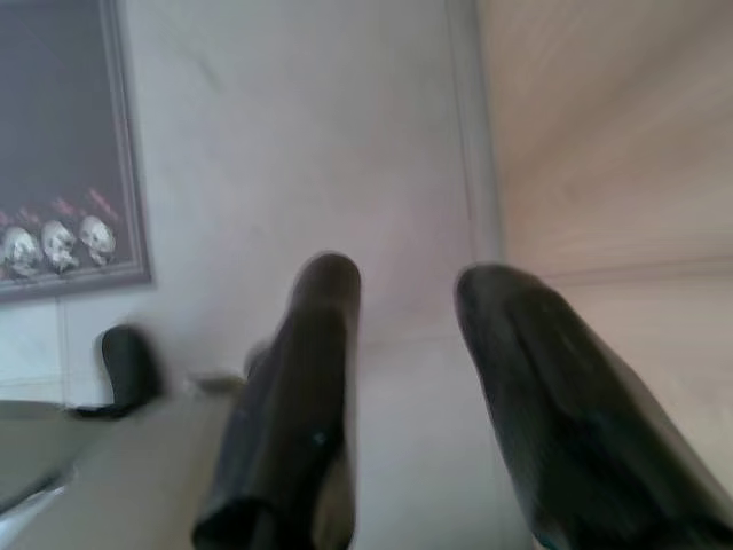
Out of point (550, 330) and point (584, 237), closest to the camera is point (550, 330).
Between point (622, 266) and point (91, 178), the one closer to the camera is point (622, 266).
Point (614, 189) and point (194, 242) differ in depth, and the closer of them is point (614, 189).
